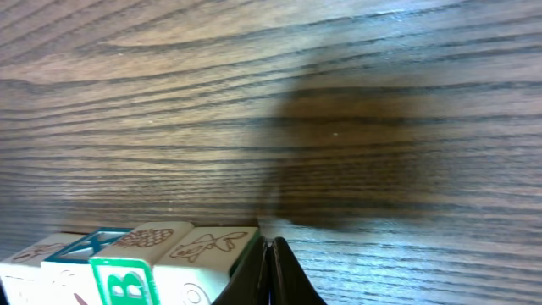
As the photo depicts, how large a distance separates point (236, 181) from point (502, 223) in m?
0.092

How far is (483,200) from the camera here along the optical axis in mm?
87

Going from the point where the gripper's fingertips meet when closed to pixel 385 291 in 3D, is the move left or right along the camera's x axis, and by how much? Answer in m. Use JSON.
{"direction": "right", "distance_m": 0.045}

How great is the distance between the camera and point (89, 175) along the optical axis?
0.136 meters

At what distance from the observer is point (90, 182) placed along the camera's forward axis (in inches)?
5.41

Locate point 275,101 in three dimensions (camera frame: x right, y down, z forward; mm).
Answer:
(3, -18, 100)

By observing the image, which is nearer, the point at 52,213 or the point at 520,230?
the point at 520,230

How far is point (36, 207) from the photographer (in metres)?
0.155

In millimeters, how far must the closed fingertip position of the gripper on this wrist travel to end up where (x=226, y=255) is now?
15

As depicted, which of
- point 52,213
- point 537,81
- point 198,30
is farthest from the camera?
point 52,213

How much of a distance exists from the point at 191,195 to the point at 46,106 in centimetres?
8.8

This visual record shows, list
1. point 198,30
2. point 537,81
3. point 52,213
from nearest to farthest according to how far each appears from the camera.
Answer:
1. point 537,81
2. point 198,30
3. point 52,213

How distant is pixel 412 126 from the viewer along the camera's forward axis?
0.088 meters

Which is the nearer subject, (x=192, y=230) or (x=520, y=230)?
(x=520, y=230)

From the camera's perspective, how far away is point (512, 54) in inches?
3.01

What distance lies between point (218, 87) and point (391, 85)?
0.200ft

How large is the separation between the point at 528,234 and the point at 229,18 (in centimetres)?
12.1

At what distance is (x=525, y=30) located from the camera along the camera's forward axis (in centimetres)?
7.5

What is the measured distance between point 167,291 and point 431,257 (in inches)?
3.67

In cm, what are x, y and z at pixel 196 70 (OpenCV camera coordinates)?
(-2.8, -3.1, 10.6)

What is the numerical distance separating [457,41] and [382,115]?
2.9 cm

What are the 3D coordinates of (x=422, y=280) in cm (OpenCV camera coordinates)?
(5.6, 4.7, 9.9)

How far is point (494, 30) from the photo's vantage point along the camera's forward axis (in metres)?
0.076

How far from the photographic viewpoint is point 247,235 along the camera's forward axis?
0.355 ft

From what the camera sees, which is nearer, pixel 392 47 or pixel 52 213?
pixel 392 47

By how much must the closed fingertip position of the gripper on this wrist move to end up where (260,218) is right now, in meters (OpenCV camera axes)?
(-0.003, -0.008, 0.018)

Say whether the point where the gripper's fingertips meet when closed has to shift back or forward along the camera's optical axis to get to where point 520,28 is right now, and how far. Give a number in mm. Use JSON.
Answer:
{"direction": "back", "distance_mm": 20}
